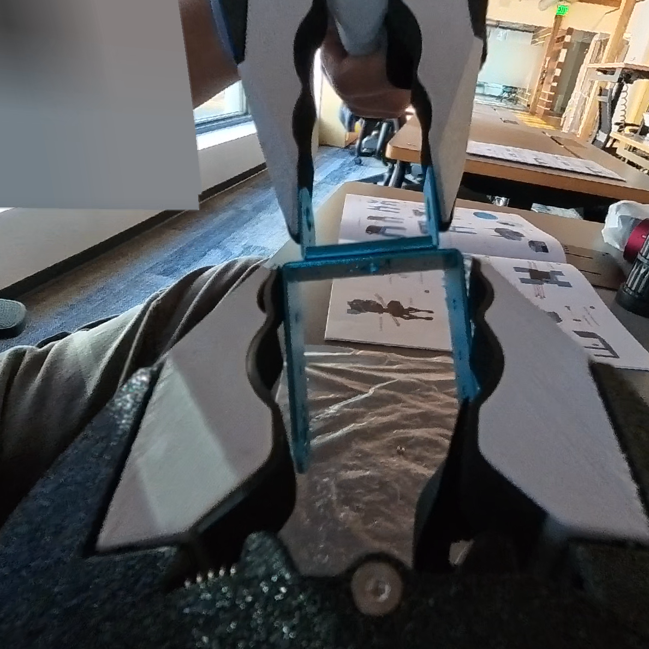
> What depth would a depth sensor at the camera report for the surface at (342,124)? Answer in inches. Format: JSON
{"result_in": 180.1}
> Compute the depth of the surface at (198,532) in camera coordinates. Answer in inches. Format: JSON
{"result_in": 2.6}
> Which is the far one, the surface at (531,482) or the surface at (248,363)? Format: JSON
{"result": "surface at (248,363)"}
> How far into the scene is the surface at (293,221), counting from the camera? Answer in inches. Format: JSON
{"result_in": 6.0}
> Roughly how far is the surface at (589,373) from the surface at (263,542) in the actual scene? Answer in inches. Format: JSON
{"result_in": 2.6}
> Give the depth of the surface at (263,542) relative to the camera. Answer in inches. Format: JSON
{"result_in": 2.4}
